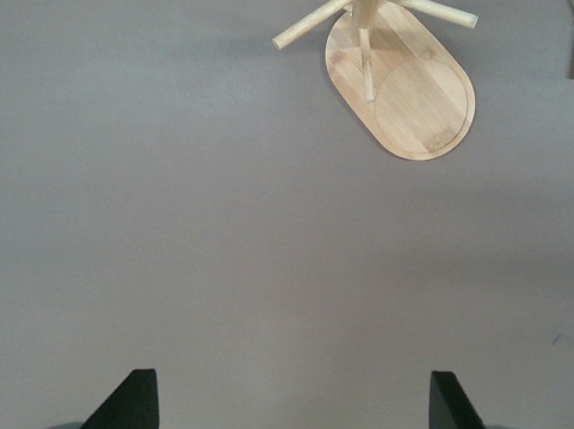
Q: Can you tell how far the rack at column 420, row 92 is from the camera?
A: 581 mm
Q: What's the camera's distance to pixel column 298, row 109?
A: 613 mm
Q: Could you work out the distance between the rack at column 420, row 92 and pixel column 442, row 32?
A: 79 mm
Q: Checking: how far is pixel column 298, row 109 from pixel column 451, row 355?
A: 412 mm
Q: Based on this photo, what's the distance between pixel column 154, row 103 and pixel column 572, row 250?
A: 602 mm
